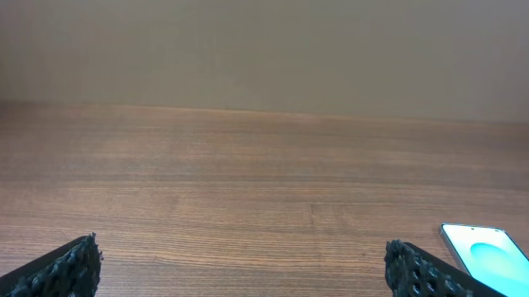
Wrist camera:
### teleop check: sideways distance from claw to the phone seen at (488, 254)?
Right by 9.8 in

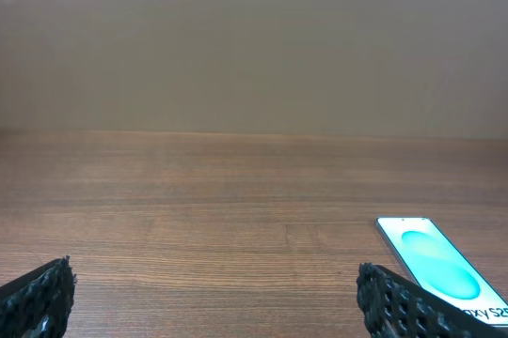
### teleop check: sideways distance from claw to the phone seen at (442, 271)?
Right by 9.0 in

